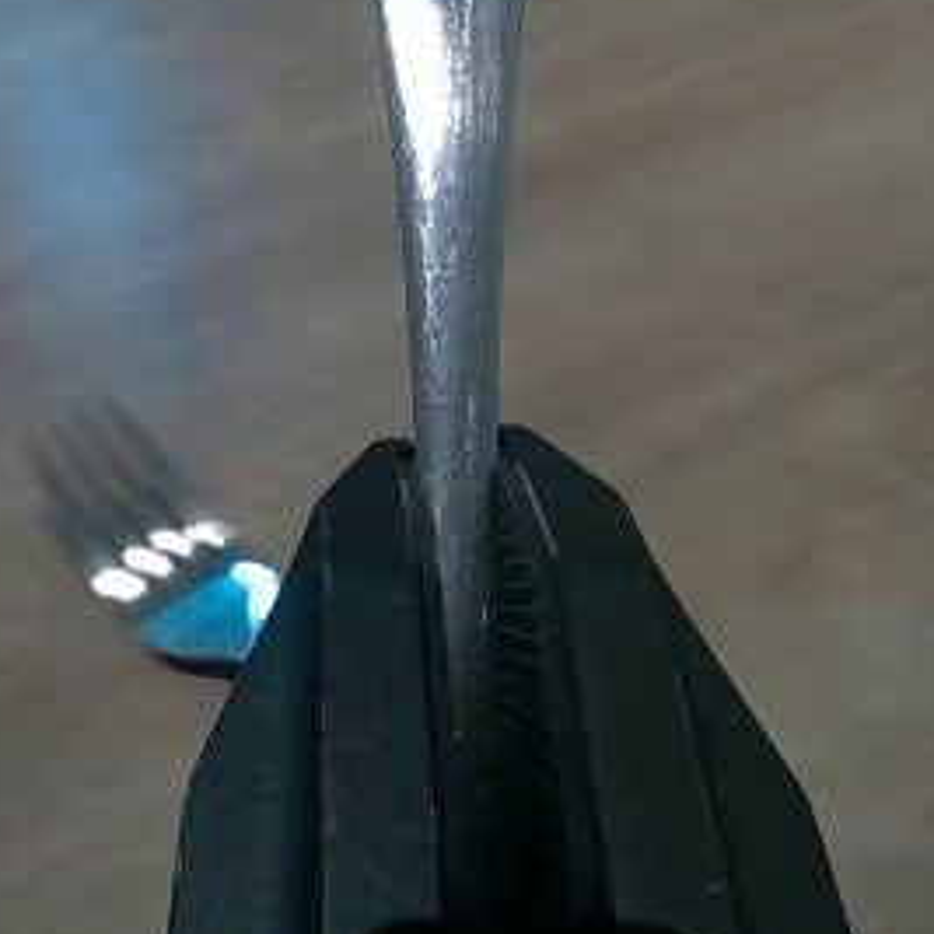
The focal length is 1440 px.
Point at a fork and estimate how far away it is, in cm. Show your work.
Location: (152, 554)
Endpoints: (93, 593), (194, 502)
Apparent span = sqrt((194 - 93)**2 + (593 - 502)**2) = 136 px
Physical span ~ 2.2 cm
Distance = focal length * physical span / apparent span = 1440 * 2.2 / 136 = 23.3 cm
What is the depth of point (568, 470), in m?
0.096
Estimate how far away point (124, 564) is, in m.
0.228
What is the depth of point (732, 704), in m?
0.079
